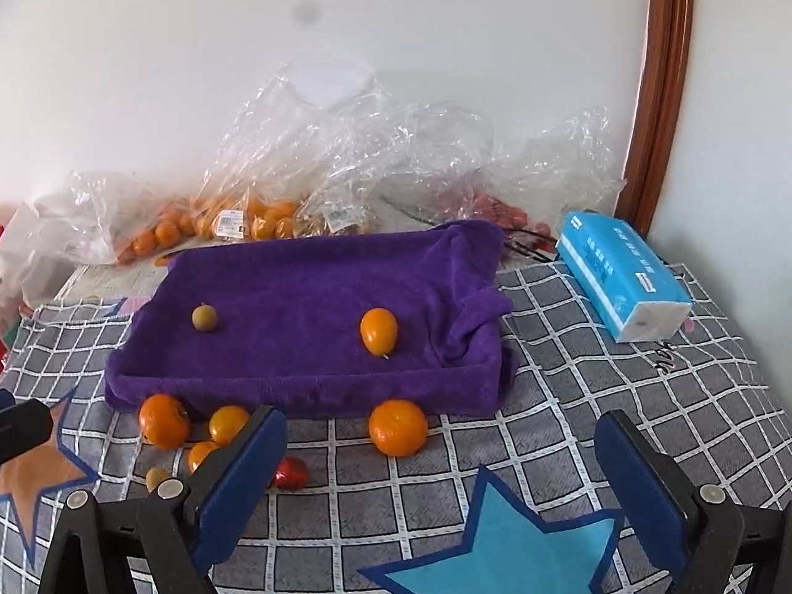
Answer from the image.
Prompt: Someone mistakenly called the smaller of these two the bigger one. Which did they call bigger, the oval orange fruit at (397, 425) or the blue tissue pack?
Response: The oval orange fruit.

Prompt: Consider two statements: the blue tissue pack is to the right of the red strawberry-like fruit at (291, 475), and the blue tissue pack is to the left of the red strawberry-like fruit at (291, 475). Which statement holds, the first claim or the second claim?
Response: The first claim.

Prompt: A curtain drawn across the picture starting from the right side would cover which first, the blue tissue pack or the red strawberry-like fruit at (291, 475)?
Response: The blue tissue pack.

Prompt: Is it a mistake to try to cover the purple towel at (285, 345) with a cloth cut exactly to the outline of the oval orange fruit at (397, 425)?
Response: Yes.

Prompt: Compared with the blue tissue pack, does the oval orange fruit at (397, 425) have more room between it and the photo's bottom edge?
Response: No.

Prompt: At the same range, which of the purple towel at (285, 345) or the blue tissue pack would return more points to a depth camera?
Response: The purple towel.

